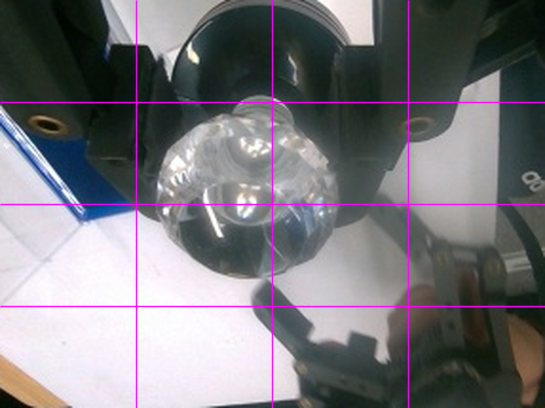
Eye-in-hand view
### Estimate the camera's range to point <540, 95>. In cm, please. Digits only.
25.7

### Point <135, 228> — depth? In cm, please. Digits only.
31.4

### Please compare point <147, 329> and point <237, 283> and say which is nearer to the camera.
point <237, 283>

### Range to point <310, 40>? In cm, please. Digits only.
8.7

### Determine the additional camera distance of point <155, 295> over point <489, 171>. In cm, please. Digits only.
10.6

